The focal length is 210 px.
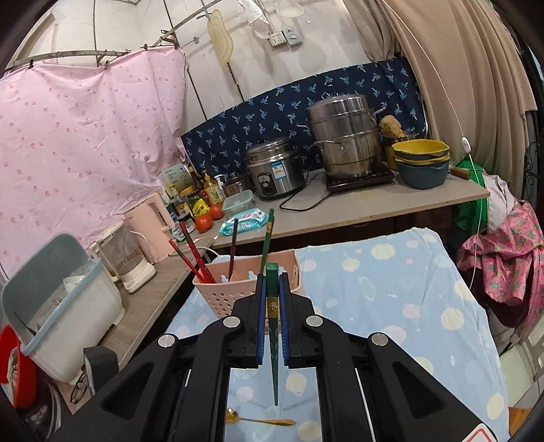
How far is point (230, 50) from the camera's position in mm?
749

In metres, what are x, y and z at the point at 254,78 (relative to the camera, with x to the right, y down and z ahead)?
(-0.115, -0.909, 1.035)

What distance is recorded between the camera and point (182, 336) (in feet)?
1.381

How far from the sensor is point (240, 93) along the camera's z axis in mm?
1101

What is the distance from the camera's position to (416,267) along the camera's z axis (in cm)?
38.8

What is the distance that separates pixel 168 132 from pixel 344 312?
127.5cm

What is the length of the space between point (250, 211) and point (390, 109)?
883mm

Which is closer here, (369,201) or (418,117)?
(369,201)

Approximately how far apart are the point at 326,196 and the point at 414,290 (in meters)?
0.539

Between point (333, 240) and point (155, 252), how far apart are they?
2.201 ft

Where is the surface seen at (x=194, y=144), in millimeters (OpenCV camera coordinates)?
(-518, -548, 1235)

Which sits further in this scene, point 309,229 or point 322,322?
point 309,229

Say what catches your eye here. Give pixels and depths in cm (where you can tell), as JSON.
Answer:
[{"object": "pink kettle", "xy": [150, 221], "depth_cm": 70.7}, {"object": "green chopstick", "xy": [274, 374]}, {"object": "rice cooker", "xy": [275, 167], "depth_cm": 90.3}, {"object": "wooden counter", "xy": [374, 207], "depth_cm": 62.6}, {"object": "spoon", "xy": [258, 421]}, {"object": "basket", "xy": [218, 289], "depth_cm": 34.1}]

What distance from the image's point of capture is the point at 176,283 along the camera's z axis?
57.4cm

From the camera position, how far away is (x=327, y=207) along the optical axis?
74.5cm

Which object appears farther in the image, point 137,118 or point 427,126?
point 137,118

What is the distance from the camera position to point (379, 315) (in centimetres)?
33.1

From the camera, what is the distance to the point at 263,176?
0.930 metres
